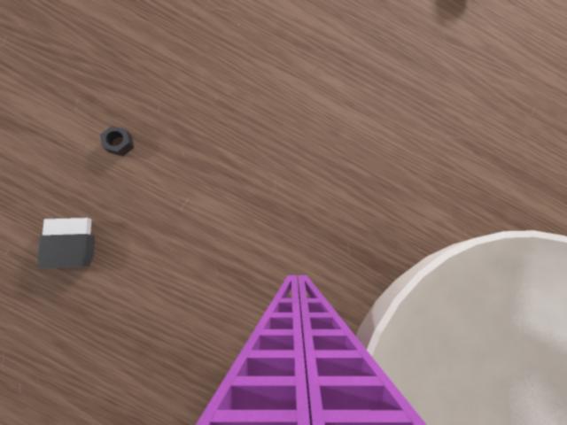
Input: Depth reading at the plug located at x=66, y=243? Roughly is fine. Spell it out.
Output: Fifteen centimetres.
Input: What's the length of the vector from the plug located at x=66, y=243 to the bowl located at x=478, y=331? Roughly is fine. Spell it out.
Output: Twenty-seven centimetres.
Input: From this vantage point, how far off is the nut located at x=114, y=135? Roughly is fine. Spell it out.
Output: Eighteen centimetres.
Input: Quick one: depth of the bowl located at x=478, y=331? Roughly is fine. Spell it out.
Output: Eighteen centimetres.
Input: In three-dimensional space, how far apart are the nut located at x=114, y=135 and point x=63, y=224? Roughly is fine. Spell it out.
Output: Six centimetres.
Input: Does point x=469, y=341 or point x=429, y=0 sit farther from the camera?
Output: Point x=429, y=0.
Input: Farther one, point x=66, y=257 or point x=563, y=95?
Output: Point x=563, y=95.
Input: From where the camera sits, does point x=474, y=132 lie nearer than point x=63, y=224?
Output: No.
